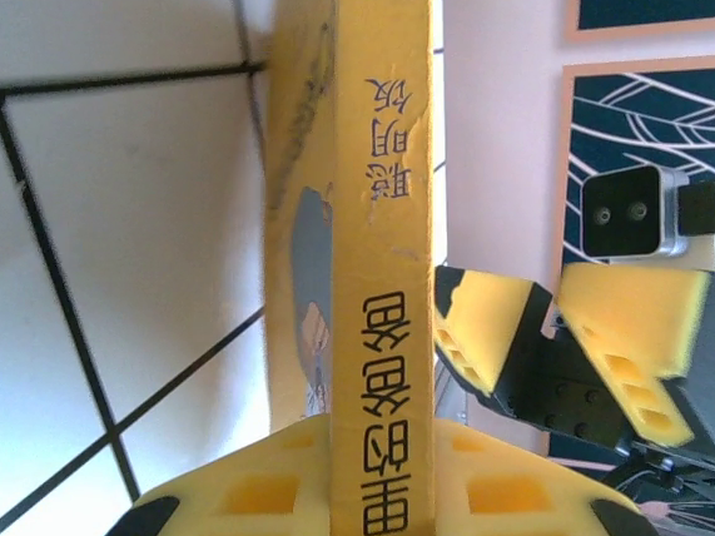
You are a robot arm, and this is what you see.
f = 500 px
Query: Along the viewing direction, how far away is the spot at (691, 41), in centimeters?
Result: 43.1
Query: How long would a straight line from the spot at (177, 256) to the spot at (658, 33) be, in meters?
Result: 0.477
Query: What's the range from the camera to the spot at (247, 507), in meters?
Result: 0.071
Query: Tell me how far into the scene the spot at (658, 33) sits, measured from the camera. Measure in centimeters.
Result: 43.8
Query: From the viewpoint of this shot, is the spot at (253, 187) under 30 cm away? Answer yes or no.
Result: Yes.
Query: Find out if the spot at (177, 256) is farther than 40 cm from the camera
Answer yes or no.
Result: No.
